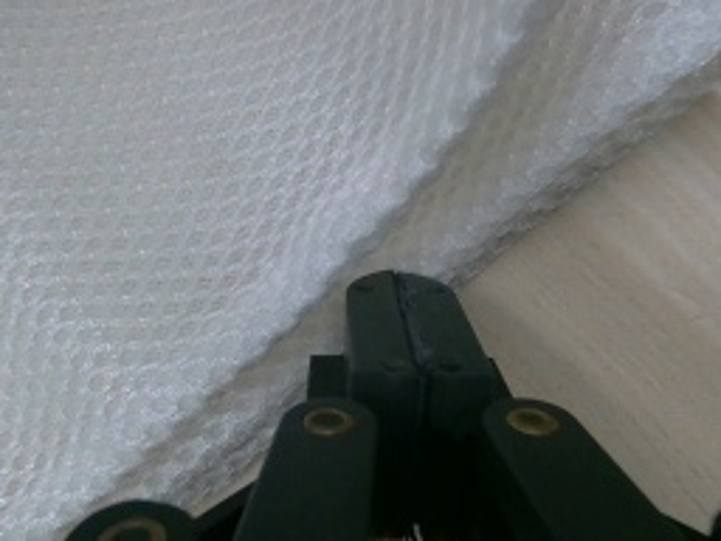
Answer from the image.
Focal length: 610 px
Operator: Checking: how far is the point at (584, 384) from my camera right now?
(A) 5 cm
(B) 11 cm
Robot: (B) 11 cm
Operator: Could you tell me how far apart the point at (69, 266) and the point at (708, 46) really are?
(A) 11 cm
(B) 24 cm
(C) 16 cm
(D) 7 cm
Robot: (A) 11 cm
Operator: please estimate depth for the point at (415, 21)
(A) 17 cm
(B) 29 cm
(C) 50 cm
(D) 10 cm
Robot: (D) 10 cm
Operator: Estimate the distance between the camera and the point at (291, 97).
(A) 19 cm
(B) 10 cm
(C) 35 cm
Robot: (B) 10 cm
Operator: What's the straight distance from the point at (415, 21) over to the point at (584, 384)?
(A) 2 cm
(B) 4 cm
(C) 7 cm
(D) 1 cm
Robot: (C) 7 cm
Operator: In the actual world, the point at (240, 345) is how far from the point at (291, 97)? I need it in cm. A rough figure will do.
Robot: 4 cm
Operator: the depth at the point at (322, 339)?
(A) 10 cm
(B) 16 cm
(C) 27 cm
(D) 44 cm
Robot: (A) 10 cm
Operator: Can you tell how far the point at (240, 345) is from the camera?
(A) 6 cm
(B) 10 cm
(C) 17 cm
Robot: (B) 10 cm
